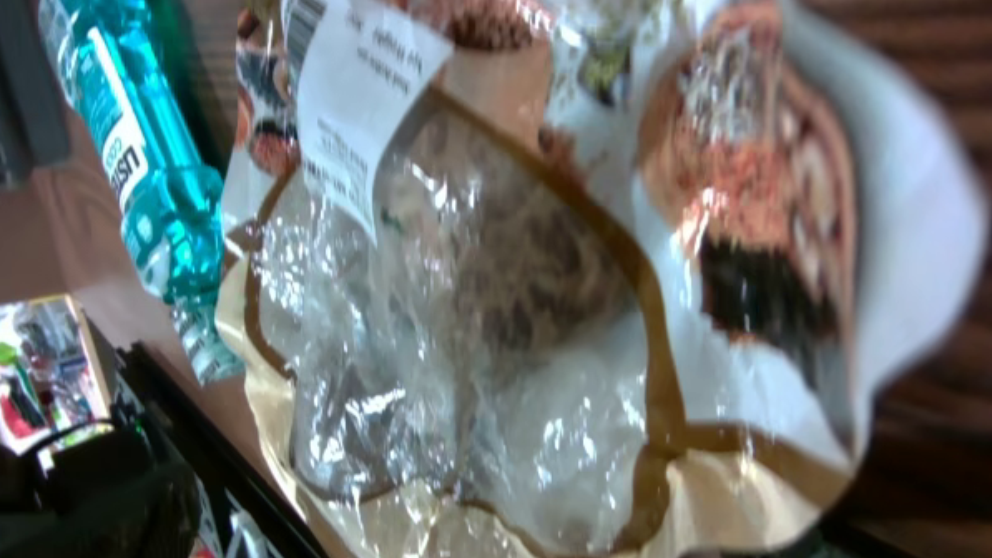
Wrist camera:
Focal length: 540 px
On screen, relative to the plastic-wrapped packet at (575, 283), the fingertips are lower.
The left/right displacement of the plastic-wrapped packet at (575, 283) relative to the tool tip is 1.7 cm right.
